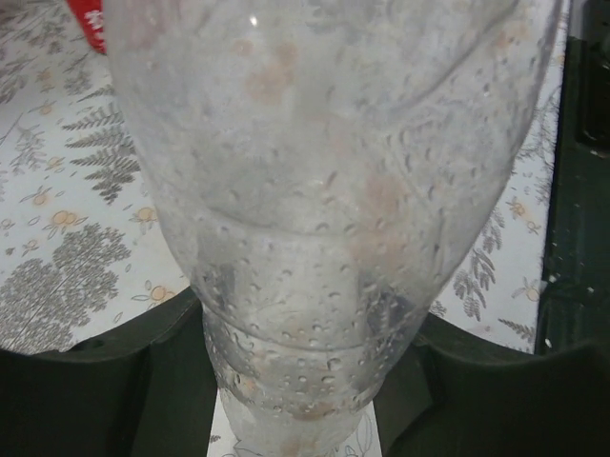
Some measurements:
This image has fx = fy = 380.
How far is the point at (333, 414) to the point at (31, 116) (centimetres)?
Answer: 33.8 centimeters.
Depth reading at the point at (488, 394) (centimetres)?
Answer: 5.3 centimeters.
Straight-line distance, the point at (48, 316) to the point at (175, 275) (centimetres)?
Answer: 8.2 centimeters.
how much farther is the point at (31, 116) compared to the point at (357, 247)
Report lengths in centimetres.
Answer: 24.1 centimeters.
What's the z-distance of the point at (175, 275) from the camera (centimetres)?
Answer: 24.4 centimeters.
whats closer to the camera the point at (333, 414) or the point at (48, 316)
Answer: The point at (333, 414).
Quick one: depth of the point at (220, 332) (centimetres)?
Answer: 8.7 centimeters.
